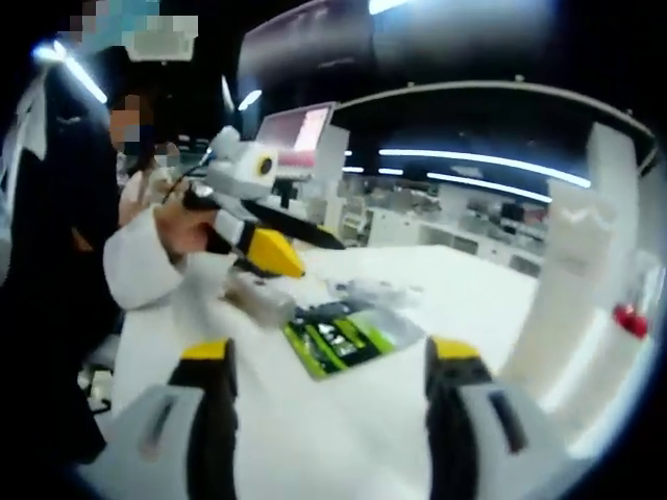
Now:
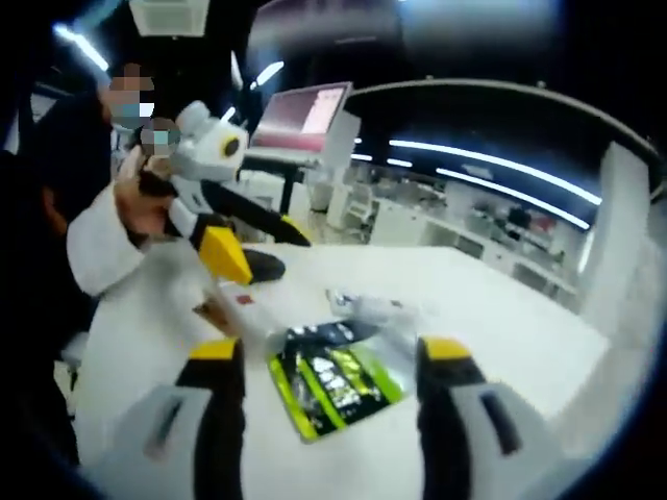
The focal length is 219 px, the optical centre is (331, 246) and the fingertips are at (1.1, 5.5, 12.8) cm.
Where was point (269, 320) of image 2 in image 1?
[282, 303]
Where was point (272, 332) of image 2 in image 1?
[284, 310]
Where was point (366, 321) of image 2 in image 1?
[360, 299]
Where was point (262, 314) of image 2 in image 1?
[275, 298]
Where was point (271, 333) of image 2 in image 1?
[283, 310]
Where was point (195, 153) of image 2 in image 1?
[233, 172]
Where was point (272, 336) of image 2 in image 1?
[284, 312]
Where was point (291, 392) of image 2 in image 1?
[301, 346]
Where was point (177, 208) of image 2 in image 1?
[222, 218]
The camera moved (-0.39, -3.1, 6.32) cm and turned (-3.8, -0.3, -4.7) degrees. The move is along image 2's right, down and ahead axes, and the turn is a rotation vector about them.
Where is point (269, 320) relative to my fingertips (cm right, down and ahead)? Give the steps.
Same point in image 1: (282, 303)
Lens distortion: too large to triangulate
Estimated depth ~ 17.5 cm
Right of the camera ~ -5.3 cm
Down from the camera ~ 6.4 cm
Offset = (right, down, depth) - fingertips = (-5.3, 6.4, 17.5) - (1.1, 5.5, 12.8) = (-6.4, 0.9, 4.7) cm
Between the fingers? no
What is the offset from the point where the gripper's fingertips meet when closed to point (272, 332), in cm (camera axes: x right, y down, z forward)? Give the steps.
Same point in image 1: (284, 310)
Lens distortion: too large to triangulate
Estimated depth ~ 16.2 cm
Right of the camera ~ -4.8 cm
Down from the camera ~ 7.0 cm
Offset = (right, down, depth) - fingertips = (-4.8, 7.0, 16.2) - (1.1, 5.5, 12.8) = (-5.9, 1.5, 3.4) cm
Between the fingers? no
